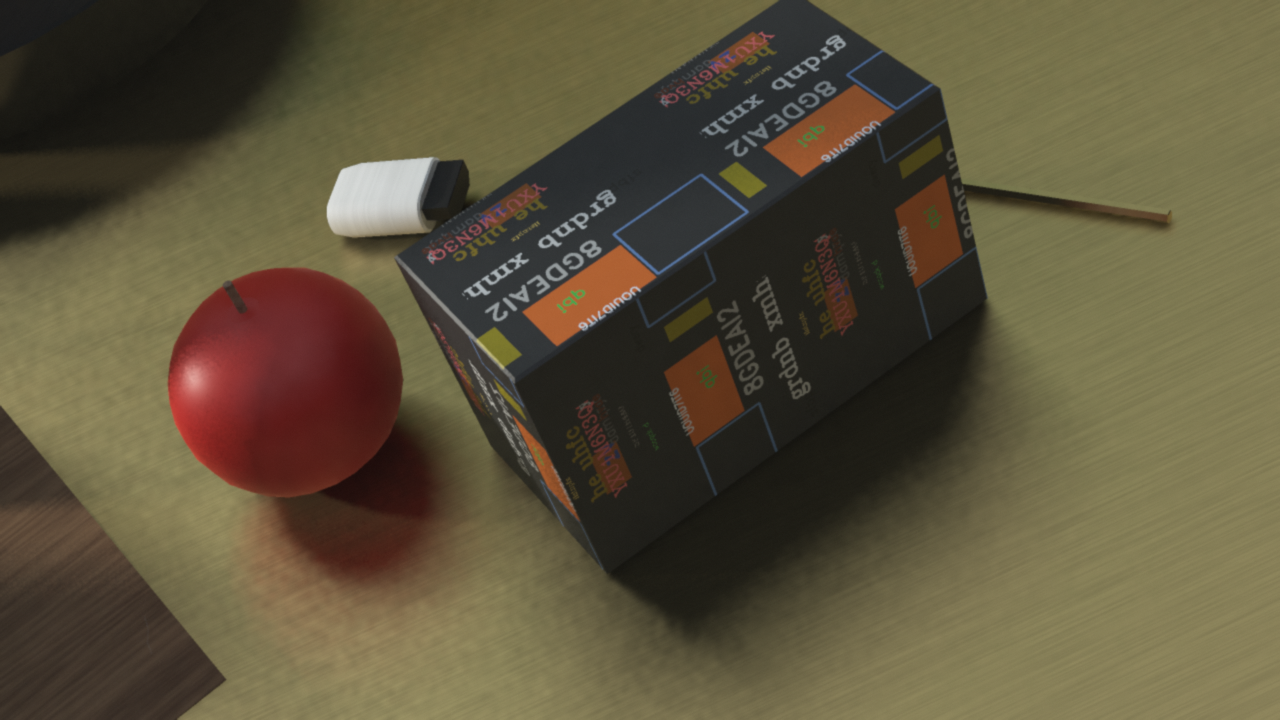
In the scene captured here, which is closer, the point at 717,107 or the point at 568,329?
the point at 568,329

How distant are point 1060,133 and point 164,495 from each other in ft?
0.900

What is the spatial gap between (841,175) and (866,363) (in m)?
0.063

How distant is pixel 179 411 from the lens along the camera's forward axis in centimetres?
54.6

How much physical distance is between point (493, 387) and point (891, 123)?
11.5cm

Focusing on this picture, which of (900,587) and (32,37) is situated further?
(32,37)

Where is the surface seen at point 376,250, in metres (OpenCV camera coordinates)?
(-0.081, -0.034, 0.634)

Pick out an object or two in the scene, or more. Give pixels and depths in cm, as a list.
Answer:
- box [703, 274]: 48.6 cm

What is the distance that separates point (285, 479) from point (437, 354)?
0.071 m

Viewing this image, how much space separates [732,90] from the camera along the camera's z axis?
518 mm

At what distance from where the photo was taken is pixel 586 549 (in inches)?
20.82

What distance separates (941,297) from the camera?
540 millimetres

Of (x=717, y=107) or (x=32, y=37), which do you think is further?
(x=32, y=37)

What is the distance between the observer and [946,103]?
1.993 feet

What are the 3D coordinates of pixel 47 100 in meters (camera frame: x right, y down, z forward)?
(-0.206, -0.090, 0.718)

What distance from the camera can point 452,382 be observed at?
0.587 meters

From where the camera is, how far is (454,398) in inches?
22.92

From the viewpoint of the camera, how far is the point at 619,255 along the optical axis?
0.489 m
